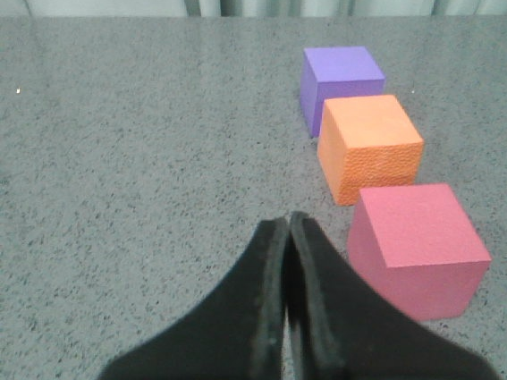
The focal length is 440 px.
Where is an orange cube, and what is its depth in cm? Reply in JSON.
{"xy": [370, 144], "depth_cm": 30.9}
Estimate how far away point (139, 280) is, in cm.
28.3
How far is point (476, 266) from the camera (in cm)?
24.0
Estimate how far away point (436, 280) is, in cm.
24.5
